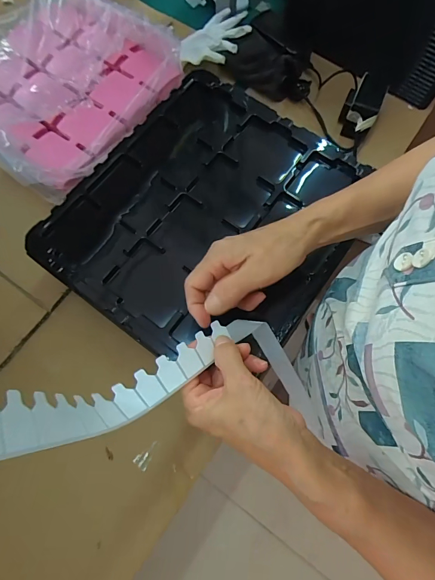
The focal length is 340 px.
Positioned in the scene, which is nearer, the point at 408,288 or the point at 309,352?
the point at 408,288

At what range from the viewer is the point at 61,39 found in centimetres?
62.3

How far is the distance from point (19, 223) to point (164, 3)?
58.5 cm

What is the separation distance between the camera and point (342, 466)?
26.3 centimetres

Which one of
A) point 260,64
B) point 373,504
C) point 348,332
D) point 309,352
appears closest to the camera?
point 373,504

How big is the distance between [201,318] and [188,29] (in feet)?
2.29

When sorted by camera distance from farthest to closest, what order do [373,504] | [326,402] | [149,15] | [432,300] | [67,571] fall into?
[149,15] > [67,571] > [326,402] > [373,504] > [432,300]

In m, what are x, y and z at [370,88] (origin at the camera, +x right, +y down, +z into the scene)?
(0.334, -0.438, 0.736)

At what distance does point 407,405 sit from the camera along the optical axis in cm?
18.6

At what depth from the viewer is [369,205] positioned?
1.028ft

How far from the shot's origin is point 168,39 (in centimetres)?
55.0

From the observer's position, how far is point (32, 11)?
63.0 centimetres

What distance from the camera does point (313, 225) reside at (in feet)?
1.01

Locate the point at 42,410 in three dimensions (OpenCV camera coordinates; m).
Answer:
(-0.092, 0.063, 0.178)

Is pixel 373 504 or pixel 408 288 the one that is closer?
pixel 408 288

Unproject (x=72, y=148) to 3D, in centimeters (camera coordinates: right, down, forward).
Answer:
(-23.7, -23.2, 55.3)

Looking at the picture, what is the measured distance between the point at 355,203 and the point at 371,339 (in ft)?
0.48

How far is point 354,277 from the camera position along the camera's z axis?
373 mm

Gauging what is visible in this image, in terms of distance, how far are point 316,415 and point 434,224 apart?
0.26 metres

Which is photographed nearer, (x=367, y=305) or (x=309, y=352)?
(x=367, y=305)

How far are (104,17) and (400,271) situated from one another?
667 mm

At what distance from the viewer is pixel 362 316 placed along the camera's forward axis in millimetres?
285

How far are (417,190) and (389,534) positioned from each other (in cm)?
24.0
